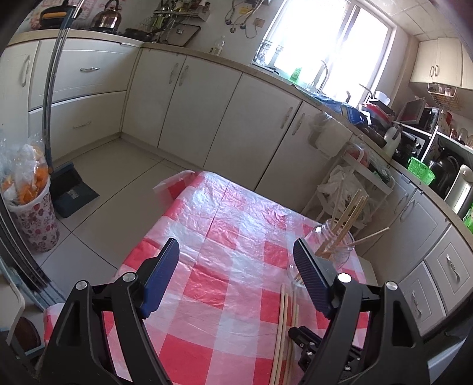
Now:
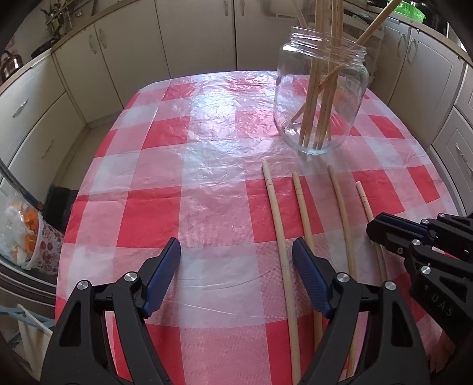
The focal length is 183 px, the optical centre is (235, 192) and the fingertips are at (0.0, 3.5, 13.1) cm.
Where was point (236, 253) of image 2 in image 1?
[250, 321]
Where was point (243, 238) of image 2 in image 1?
[255, 316]
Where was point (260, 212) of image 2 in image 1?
[265, 307]
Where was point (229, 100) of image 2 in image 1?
[263, 228]
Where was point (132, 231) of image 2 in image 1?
[195, 290]
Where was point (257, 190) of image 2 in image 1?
[266, 296]
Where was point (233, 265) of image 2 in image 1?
[247, 327]
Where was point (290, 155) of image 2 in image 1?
[287, 283]
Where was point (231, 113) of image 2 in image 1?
[263, 240]
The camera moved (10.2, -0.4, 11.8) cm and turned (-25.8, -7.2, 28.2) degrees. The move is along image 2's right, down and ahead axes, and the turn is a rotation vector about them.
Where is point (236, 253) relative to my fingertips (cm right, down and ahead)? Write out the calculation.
Match in image 1: (250, 321)
Lens distortion: too large to triangulate
Estimated depth ≈ 12.2 cm
Right of the camera = (x - centre x) * depth / focal length = (236 - 235) * 12.2 / 183 = 0.1 cm
Down from the camera = (y - centre y) * depth / focal length = (253 - 192) * 12.2 / 183 = 4.1 cm
From the fingertips = (right, down, depth) - fingertips = (0.1, 4.1, 12.2) - (0.0, 3.5, 13.1) = (0.1, 0.6, -0.9) cm
Would the fingertips close on that exact spot? yes
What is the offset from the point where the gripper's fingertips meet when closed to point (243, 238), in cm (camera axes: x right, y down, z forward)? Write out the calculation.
Match in image 1: (255, 316)
Lens distortion: too large to triangulate
Estimated depth ≈ 12.8 cm
Right of the camera = (x - centre x) * depth / focal length = (243 - 235) * 12.8 / 183 = 0.6 cm
Down from the camera = (y - centre y) * depth / focal length = (238 - 192) * 12.8 / 183 = 3.2 cm
From the fingertips = (right, down, depth) - fingertips = (0.6, 3.2, 12.8) - (0.0, 3.5, 13.1) = (0.6, -0.3, -0.3) cm
Would the fingertips close on that exact spot? yes
